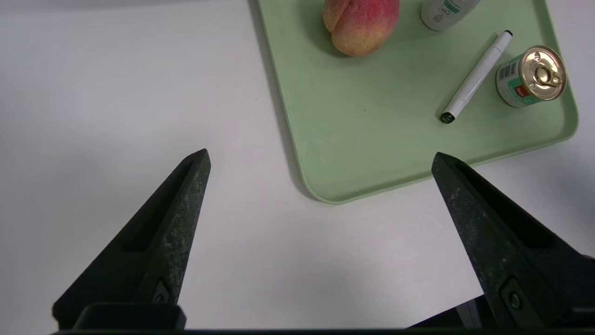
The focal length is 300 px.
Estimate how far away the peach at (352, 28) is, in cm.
28.2
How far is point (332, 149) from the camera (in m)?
0.30
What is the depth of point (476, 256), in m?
0.09
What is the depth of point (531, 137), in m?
0.37
